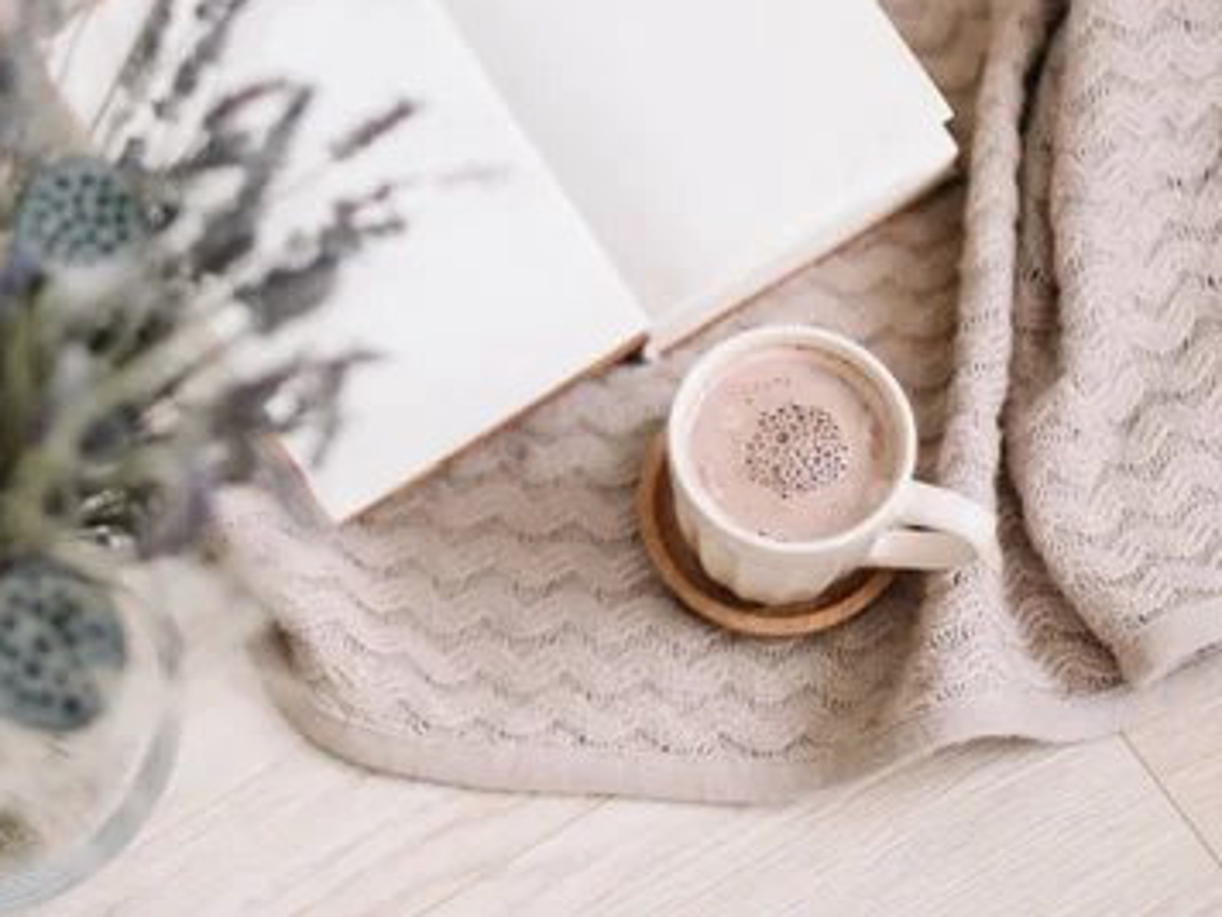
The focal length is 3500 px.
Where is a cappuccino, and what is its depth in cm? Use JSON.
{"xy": [794, 444], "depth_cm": 118.5}
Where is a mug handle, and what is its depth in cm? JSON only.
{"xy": [935, 534], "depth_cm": 117.7}
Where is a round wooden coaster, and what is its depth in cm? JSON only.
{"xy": [722, 599], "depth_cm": 123.0}
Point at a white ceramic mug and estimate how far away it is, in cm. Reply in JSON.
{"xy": [825, 558], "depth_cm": 116.9}
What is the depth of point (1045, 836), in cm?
120.8
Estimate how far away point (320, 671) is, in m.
1.225
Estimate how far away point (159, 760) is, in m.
1.197
